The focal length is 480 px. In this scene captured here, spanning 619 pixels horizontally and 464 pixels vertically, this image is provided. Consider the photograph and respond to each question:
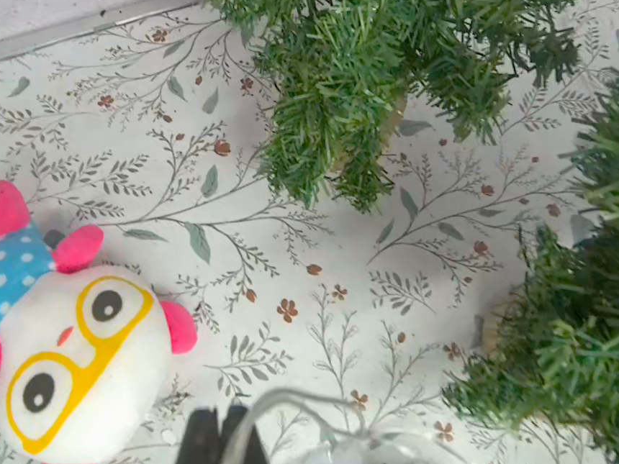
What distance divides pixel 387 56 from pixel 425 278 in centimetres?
20.2

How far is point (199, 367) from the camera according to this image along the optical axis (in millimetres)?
378

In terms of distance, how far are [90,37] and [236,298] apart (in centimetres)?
29.8

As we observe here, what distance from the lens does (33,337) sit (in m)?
0.30

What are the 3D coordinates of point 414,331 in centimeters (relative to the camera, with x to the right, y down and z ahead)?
(7.7, 6.9, 40.8)

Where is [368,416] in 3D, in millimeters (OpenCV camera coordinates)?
(38, 123, 384)

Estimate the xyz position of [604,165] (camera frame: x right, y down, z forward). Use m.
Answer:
(0.115, -0.027, 0.211)

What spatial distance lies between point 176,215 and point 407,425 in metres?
0.23

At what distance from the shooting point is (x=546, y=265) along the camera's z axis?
0.24 metres

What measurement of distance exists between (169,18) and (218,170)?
17.9 centimetres

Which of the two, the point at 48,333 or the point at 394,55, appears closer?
the point at 394,55

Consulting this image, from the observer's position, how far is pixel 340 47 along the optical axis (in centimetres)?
26.1

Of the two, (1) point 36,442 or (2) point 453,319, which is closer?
(1) point 36,442

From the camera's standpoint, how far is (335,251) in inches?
16.49

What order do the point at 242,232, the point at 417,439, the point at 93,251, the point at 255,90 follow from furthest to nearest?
the point at 255,90 > the point at 242,232 > the point at 417,439 > the point at 93,251

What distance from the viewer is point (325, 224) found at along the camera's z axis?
0.43 metres

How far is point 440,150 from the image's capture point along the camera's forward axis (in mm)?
461

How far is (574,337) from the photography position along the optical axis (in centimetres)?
21.8

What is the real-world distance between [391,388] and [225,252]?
159mm

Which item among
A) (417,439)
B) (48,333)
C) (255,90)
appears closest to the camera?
(48,333)

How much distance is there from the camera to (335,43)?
26.1 cm

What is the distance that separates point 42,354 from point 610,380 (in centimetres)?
29.2

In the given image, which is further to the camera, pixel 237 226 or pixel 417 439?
pixel 237 226
